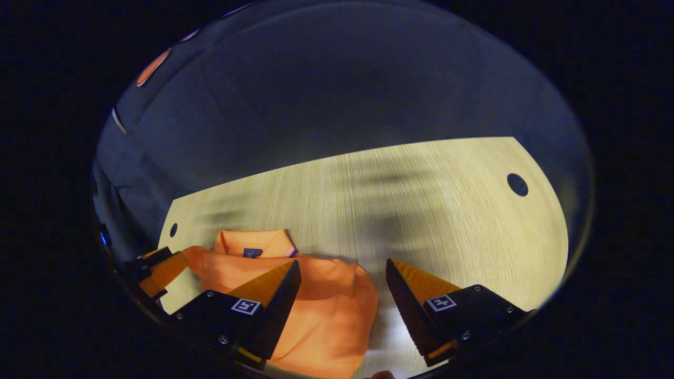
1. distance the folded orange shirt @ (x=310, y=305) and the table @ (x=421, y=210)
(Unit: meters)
0.199 m.
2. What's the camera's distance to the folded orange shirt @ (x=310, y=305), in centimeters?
15.8 cm.
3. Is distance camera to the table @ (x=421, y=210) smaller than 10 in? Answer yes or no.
Yes.
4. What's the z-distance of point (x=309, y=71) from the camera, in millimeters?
154 mm.
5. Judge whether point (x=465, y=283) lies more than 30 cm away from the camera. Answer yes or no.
No.
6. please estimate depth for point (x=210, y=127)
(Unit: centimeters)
21.2 cm.
